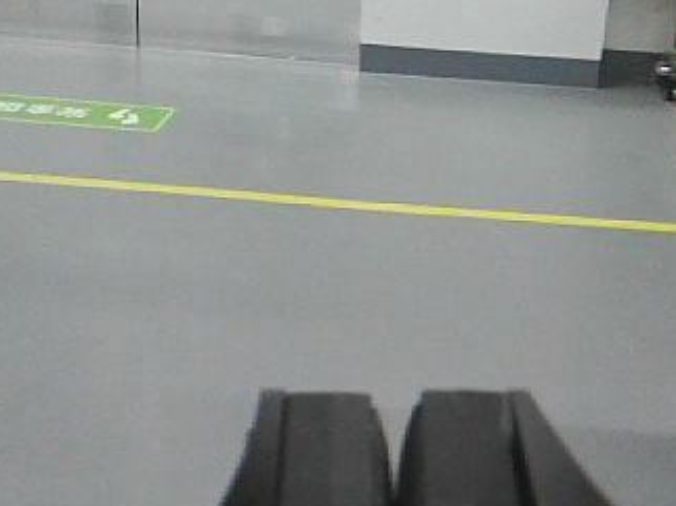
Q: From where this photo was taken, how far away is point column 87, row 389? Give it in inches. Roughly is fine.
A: It's about 73 in away.
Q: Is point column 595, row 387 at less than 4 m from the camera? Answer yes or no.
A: Yes.
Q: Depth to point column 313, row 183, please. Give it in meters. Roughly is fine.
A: The camera is 2.85 m from point column 313, row 183.
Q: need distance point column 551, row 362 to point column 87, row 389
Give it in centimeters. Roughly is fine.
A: Around 86 cm, point to point.
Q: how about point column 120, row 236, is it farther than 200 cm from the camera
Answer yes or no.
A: Yes.
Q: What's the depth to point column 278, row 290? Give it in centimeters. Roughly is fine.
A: I'd say 224 cm.
